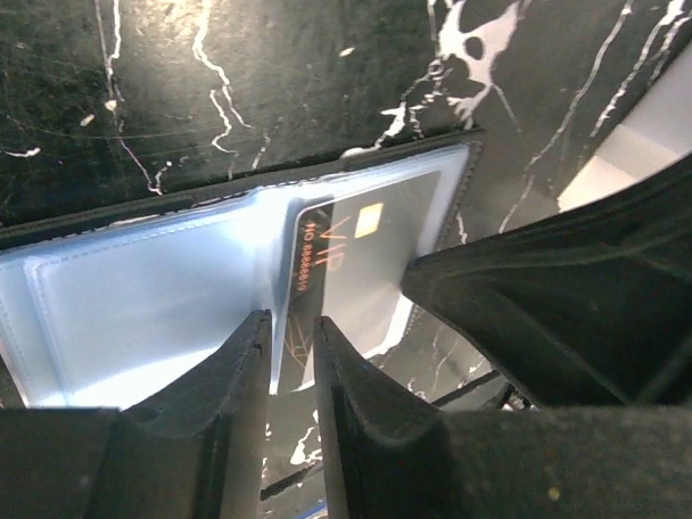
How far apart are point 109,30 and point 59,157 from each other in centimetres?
2.7

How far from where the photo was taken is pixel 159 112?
0.322 feet

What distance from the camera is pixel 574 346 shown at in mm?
143

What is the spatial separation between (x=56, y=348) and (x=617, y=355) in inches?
5.71

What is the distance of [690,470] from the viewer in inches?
1.31

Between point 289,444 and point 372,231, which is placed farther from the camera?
point 289,444

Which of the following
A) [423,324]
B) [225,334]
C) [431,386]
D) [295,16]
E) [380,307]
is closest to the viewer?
[295,16]

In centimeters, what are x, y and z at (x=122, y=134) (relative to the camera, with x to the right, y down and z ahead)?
(-4.6, -2.6, 9.7)

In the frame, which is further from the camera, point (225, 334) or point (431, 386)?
point (431, 386)

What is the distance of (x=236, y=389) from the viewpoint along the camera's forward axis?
0.09 meters

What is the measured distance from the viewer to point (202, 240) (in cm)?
12.4

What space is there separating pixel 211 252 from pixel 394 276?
0.08 metres

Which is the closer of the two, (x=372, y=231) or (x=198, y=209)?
(x=198, y=209)

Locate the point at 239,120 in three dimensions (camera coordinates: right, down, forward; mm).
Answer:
(-24, -32, 110)

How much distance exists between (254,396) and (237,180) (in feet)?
0.17

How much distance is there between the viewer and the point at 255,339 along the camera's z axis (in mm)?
118

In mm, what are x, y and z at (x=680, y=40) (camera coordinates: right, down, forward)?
(125, -83, 198)

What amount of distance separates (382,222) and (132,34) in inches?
3.72

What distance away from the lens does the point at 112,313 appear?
0.12m

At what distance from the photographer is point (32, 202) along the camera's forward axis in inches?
3.71

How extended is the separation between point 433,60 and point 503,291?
7.1 centimetres

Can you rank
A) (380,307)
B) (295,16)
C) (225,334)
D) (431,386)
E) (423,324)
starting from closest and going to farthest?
(295,16) → (225,334) → (380,307) → (423,324) → (431,386)

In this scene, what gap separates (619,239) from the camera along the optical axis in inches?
4.73
